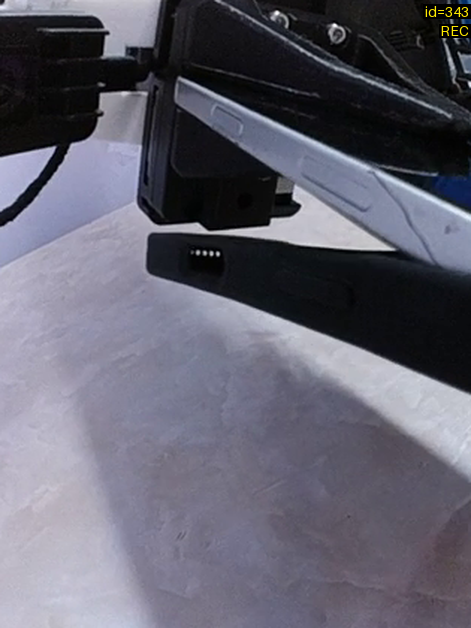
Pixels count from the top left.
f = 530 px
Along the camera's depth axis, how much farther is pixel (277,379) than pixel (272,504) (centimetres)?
5.3 centimetres

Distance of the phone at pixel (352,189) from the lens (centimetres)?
8.0 centimetres

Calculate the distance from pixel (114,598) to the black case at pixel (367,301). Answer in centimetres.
12.0 centimetres

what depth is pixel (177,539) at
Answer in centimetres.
15.2 centimetres

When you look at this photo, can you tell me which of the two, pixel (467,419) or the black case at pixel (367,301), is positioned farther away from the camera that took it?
pixel (467,419)

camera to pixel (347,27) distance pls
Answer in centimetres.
14.3 centimetres

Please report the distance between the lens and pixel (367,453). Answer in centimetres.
15.6 centimetres

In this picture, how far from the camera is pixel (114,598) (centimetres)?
13.9 centimetres

